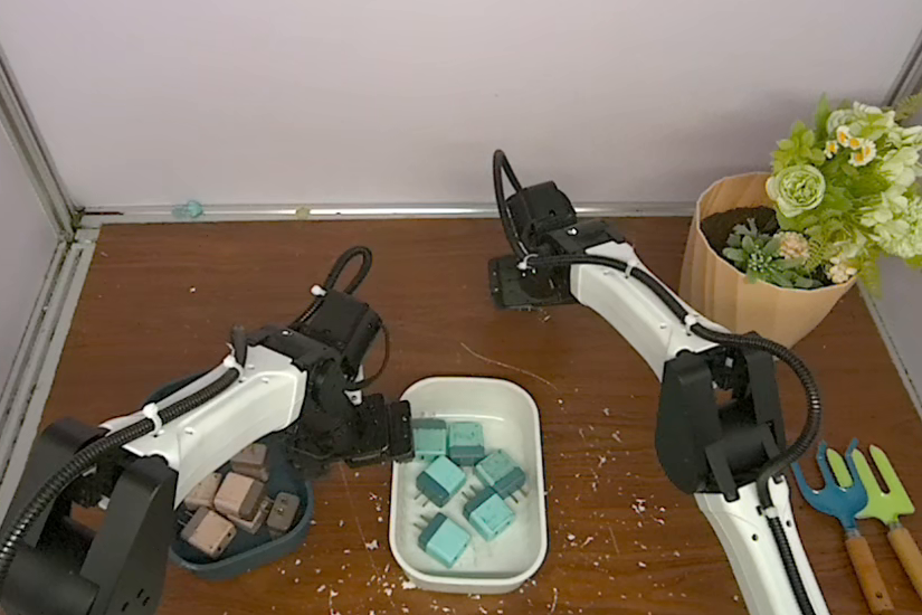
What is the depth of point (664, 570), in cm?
88.7
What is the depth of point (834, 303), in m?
0.958
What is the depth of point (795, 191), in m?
0.875
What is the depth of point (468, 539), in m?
0.890
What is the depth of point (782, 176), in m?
0.884
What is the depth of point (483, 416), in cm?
100.0
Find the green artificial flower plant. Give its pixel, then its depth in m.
(846, 201), 0.863 m
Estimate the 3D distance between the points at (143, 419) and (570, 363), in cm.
65.9
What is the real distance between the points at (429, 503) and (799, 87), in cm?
73.6
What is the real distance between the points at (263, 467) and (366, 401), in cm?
17.4
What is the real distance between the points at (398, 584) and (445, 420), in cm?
20.5
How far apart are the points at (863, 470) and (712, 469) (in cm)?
40.0
